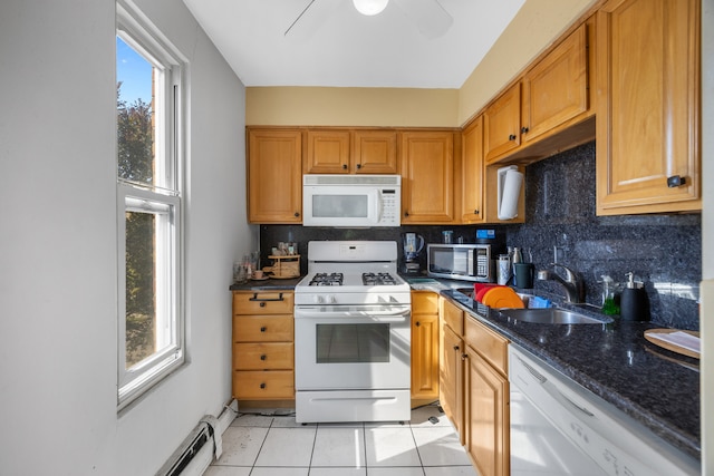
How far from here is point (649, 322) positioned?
1.28 meters

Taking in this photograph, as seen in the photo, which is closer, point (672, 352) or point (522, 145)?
point (672, 352)

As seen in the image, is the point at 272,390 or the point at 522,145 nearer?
the point at 522,145

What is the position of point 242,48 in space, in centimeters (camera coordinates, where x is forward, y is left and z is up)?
(204, 74, 122)

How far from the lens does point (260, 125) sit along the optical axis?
101 inches

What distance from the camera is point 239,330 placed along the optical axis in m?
2.25

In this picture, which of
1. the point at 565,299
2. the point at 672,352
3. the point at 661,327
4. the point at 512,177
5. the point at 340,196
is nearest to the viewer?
the point at 672,352

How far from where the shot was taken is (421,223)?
261 cm

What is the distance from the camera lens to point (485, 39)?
6.33 ft

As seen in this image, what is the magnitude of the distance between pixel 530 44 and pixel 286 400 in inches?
106

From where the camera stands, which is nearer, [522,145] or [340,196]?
[522,145]

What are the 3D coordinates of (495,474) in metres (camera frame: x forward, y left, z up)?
(1.39, -0.61, -1.04)

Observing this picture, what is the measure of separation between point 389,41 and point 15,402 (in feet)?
7.51

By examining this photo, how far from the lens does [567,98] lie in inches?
52.1

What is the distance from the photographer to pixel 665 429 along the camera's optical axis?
0.63m

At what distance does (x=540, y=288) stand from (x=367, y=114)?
1.80 meters

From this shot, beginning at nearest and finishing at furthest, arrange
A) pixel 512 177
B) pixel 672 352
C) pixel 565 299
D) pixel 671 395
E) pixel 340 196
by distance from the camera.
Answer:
pixel 671 395, pixel 672 352, pixel 565 299, pixel 512 177, pixel 340 196

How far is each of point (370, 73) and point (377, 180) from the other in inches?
31.0

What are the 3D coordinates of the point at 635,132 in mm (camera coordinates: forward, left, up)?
(1017, -894, 340)

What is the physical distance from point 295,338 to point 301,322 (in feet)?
0.44

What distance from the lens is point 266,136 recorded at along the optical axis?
2.57 metres

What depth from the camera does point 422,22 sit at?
141 cm

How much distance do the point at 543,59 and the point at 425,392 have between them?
211 centimetres
